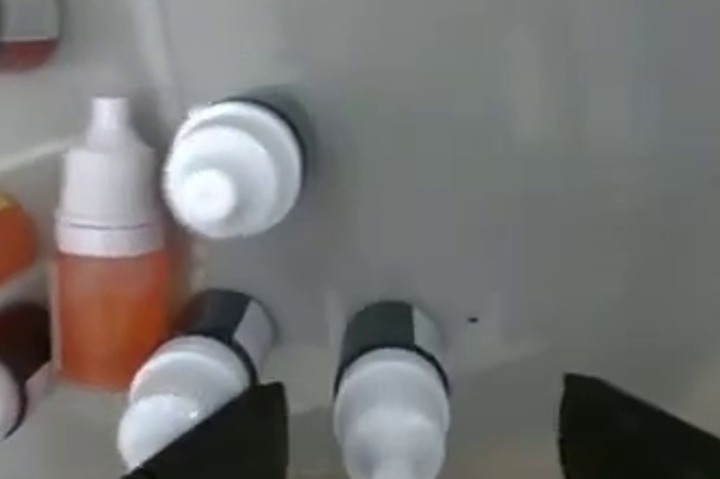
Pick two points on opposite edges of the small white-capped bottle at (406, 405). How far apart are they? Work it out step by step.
Physical size ≈ 1.7 cm
Opposite edges: (335, 405), (447, 405)
Size in pixels = 447 − 335 = 112 px
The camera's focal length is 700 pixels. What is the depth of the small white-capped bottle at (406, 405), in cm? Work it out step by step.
Distance from the camera = focal length × physical size ÷ size in pixels = 700 × 1.7 ÷ 112 = 10.6 cm
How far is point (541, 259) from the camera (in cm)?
12.9
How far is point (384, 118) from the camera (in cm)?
12.3
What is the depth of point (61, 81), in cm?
12.4
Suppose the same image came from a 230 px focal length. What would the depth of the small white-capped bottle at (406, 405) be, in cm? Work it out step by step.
Distance from the camera = focal length × physical size ÷ size in pixels = 230 × 1.7 ÷ 112 = 3.5 cm
